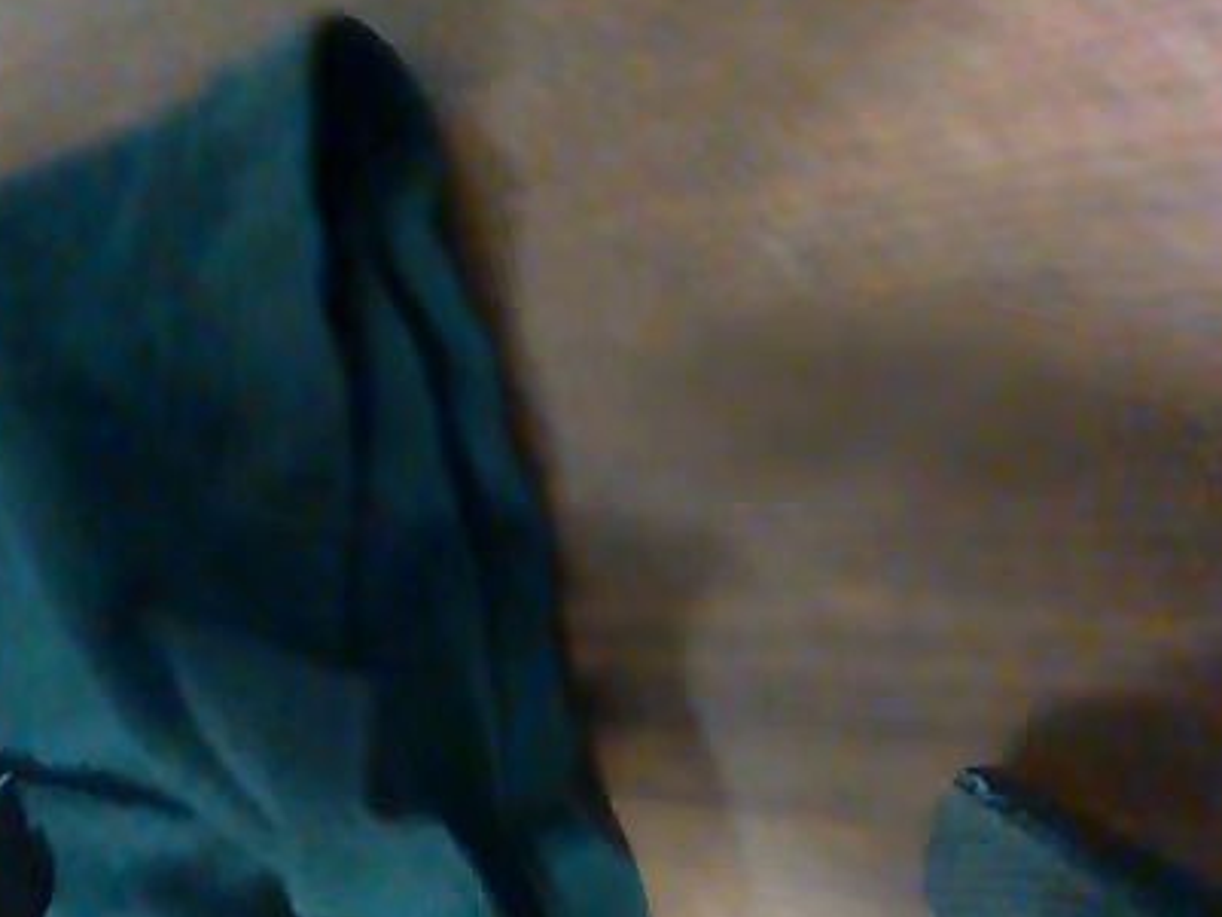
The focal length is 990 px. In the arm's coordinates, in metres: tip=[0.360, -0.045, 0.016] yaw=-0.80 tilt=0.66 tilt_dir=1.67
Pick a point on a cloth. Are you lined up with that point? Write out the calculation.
Cloth: at (80, 528)
Going straight down, the gripper lands at: (596, 750)
Gap right in the picture ≈ -0.072 m
Gap up in the picture ≈ 0.024 m
Picture right, in the arm's axes = (cos(yaw), sin(yaw)) = (cos(-0.80), sin(-0.80)) = (0.697, -0.717)
Picture up, in the arm's axes = (-sin(yaw), cos(yaw)) = (0.717, 0.697)
Move = gap right · picture right + gap up · picture up = -0.072 · (0.697, -0.717) + 0.024 · (0.717, 0.697) = (-0.033, 0.068) m
Target = tip + move = (0.360, -0.045) + (-0.033, 0.068) = (0.327, 0.023) m
Distance to move = √((-0.033)² + 0.068²) = 0.076 m
Lined up (within 0.02 m)? 0.076 ≥ 0.02, so no
